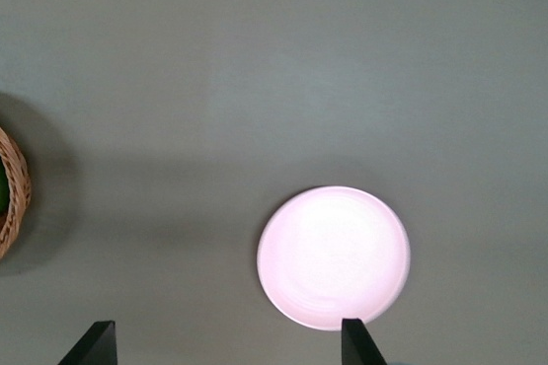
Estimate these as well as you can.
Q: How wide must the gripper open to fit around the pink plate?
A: about 19.8 centimetres
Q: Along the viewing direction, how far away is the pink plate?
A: about 51.4 centimetres
